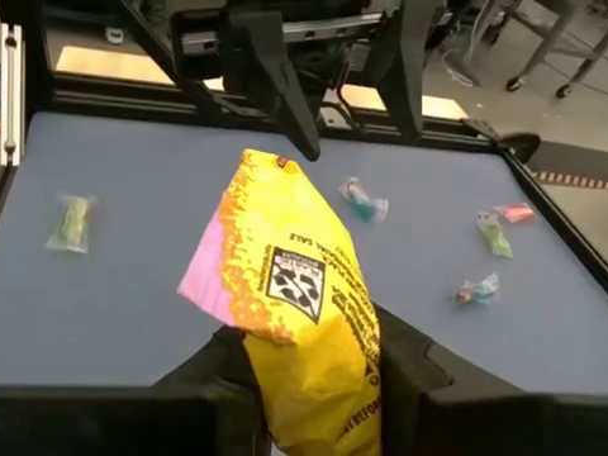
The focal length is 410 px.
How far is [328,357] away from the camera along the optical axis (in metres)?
0.07

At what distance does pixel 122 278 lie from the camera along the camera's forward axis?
37.0cm

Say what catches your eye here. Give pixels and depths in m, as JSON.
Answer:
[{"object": "yellow packet", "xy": [295, 298], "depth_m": 0.071}]

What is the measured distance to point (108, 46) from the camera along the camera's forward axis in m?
2.27

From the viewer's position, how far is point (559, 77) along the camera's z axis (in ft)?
12.63

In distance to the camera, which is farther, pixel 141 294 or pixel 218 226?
pixel 141 294

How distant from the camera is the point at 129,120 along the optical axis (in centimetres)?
52.7

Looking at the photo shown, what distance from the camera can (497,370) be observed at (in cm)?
42.5

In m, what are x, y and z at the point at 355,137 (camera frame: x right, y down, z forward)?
(0.077, -0.139, 0.643)

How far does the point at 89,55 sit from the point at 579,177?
2.97 m

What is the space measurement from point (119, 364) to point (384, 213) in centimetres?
35.1

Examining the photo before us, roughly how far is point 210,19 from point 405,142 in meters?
0.51

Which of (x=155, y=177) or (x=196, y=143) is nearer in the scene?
(x=155, y=177)

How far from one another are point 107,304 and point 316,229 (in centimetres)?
32.4

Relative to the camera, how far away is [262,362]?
6.6cm

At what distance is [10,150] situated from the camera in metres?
0.43

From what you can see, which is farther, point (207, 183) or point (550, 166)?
point (550, 166)

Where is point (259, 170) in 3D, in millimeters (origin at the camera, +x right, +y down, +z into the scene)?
(-10, -13, 90)
